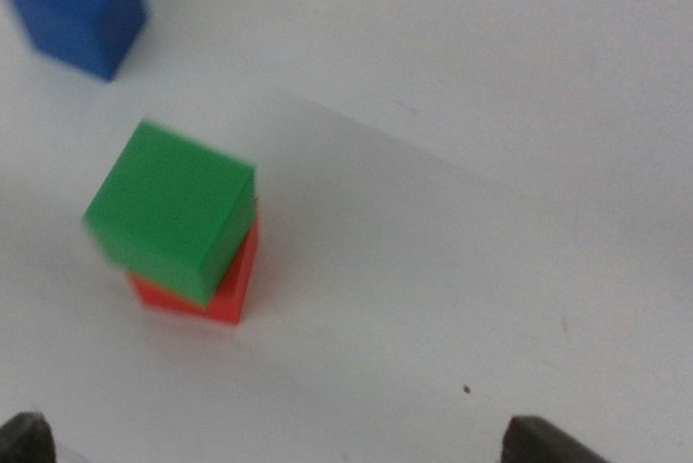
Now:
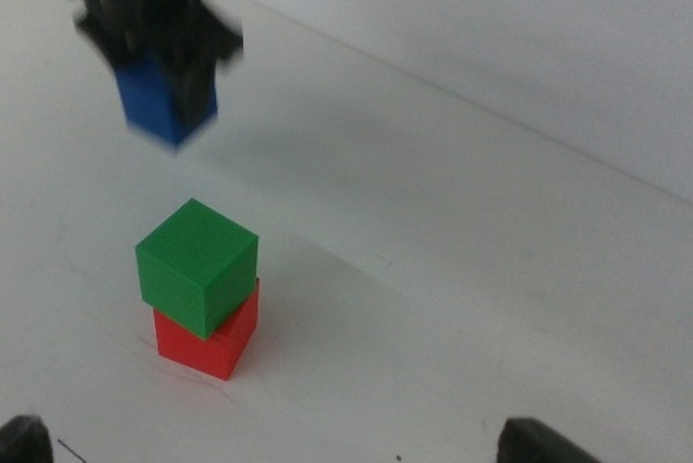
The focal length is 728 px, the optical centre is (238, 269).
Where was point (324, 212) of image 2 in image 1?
[321, 49]
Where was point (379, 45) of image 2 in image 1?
out of view
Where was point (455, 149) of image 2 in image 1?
out of view
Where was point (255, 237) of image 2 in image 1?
[250, 171]
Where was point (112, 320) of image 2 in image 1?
[72, 267]
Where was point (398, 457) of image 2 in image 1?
[466, 388]
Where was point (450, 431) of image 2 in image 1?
[524, 341]
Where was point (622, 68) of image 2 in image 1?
out of view
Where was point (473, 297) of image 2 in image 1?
[531, 144]
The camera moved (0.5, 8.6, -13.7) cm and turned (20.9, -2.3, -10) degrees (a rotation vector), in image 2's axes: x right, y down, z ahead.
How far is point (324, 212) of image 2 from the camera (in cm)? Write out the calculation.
Same point in image 1: (321, 49)
Lens distortion: small
Without the rotation = (321, 49) rotated by (-20.9, 2.3, 10) degrees = (360, 339)
Shift in y = 339 - 212 = 127 px
Pixels from centre = 339 - 269 = 70 px
Depth = (focal length * move down - pixels from centre * move ahead) / shift = (728 * 8.6 - 70 * (-13.7)) / 127 = (6260.8 - (-959)) / 127 = 7219.8 / 127 = 56.8 cm
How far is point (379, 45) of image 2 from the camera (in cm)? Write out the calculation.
Same point in image 1: out of view, so can't triangulate
Depth ~ 71.0 cm
